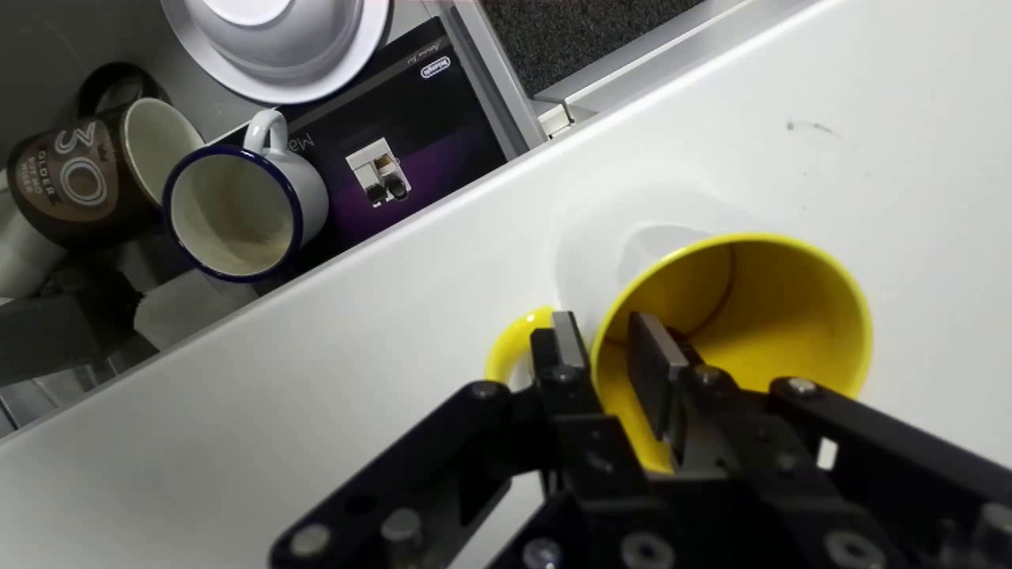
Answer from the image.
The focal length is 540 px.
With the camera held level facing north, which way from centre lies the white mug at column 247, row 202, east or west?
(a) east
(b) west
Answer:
b
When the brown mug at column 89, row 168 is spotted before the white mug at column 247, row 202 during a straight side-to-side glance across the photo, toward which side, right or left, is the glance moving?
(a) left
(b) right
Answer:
b
